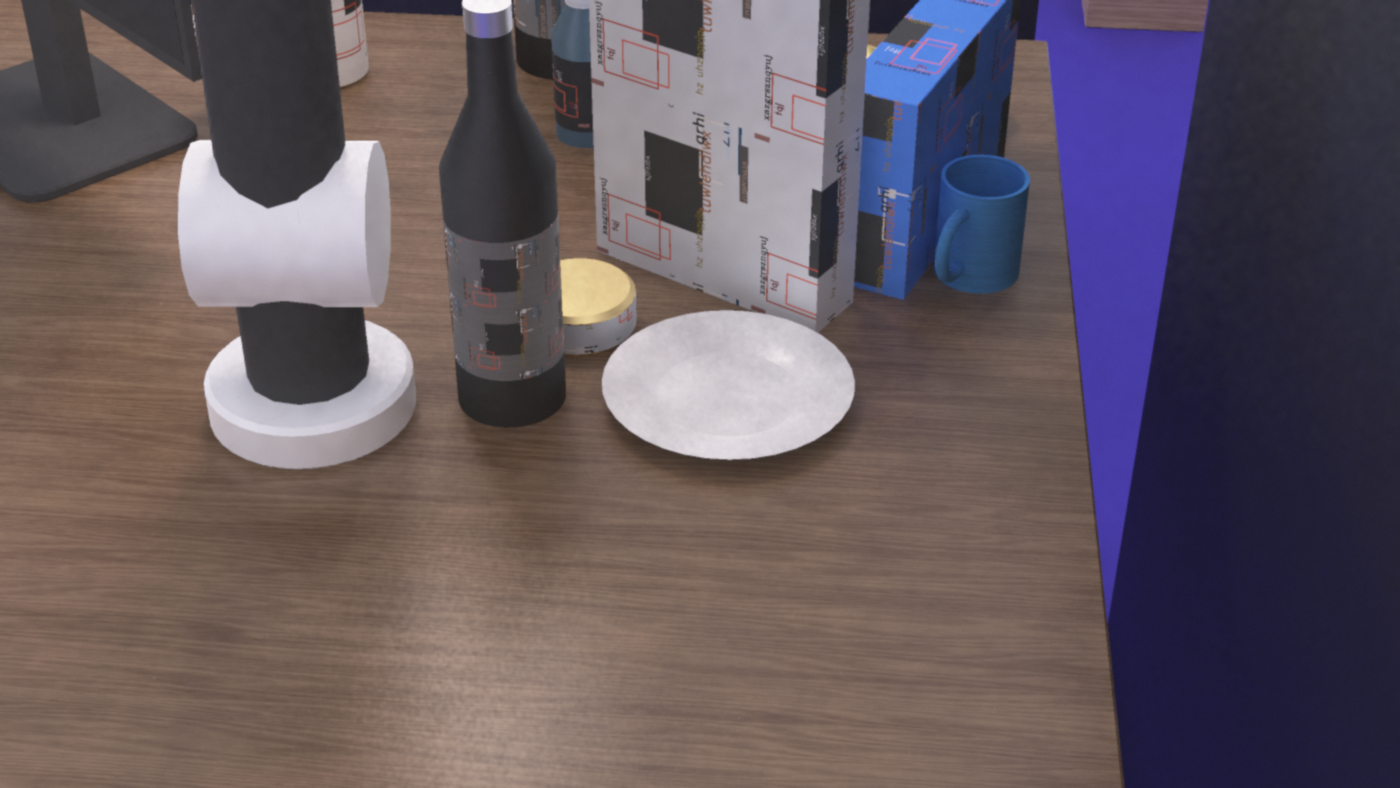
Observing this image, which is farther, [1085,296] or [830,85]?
[1085,296]

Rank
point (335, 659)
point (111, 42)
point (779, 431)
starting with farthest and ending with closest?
point (111, 42), point (779, 431), point (335, 659)

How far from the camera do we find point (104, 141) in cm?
170.4

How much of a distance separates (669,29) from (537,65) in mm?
405

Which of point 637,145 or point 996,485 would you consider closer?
point 996,485

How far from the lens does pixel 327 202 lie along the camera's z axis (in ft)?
4.190

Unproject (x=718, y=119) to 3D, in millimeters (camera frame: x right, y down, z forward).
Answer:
(13, -195, 1444)

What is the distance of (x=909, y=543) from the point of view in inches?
51.40

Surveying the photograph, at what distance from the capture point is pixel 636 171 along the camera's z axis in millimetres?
1517

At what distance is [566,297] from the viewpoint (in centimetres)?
147.1

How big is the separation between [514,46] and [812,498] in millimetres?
698

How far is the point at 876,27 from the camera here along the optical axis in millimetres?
2151

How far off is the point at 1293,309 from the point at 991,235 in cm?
22.3

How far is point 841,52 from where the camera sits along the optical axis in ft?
4.508

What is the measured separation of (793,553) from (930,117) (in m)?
0.363

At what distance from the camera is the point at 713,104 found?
1.440 metres

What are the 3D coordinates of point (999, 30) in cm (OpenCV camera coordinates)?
(23.2, -28.1, 157.6)

